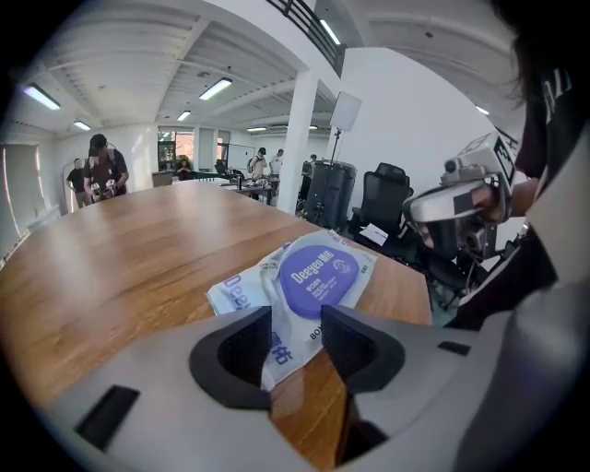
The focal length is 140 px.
the point at 319,168 depth (feet): 6
camera-to-point at 322,144 distance (feet): 14
the point at 222,148 camera distance (feet): 16
closer to camera (the point at 415,213 vs the point at 299,347): point at 299,347
the point at 333,173 farther than the point at 399,308 by (feet): 6
